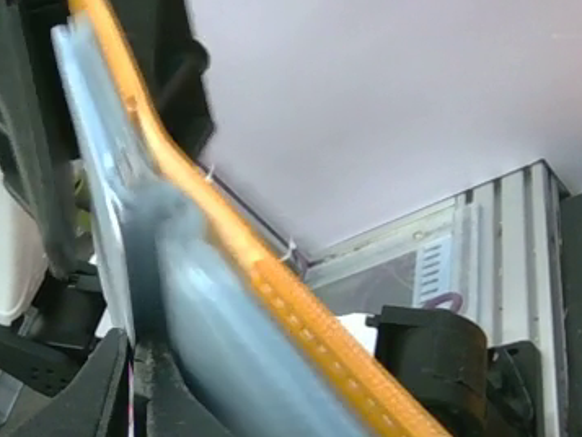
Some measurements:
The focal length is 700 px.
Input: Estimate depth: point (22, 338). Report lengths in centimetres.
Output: 46.4 cm
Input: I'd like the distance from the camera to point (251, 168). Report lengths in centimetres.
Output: 79.1 cm
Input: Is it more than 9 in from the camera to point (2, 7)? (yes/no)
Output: no
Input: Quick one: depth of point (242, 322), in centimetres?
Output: 10.4 cm
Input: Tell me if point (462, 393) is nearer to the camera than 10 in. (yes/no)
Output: no
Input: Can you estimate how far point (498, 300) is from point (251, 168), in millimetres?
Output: 295 mm
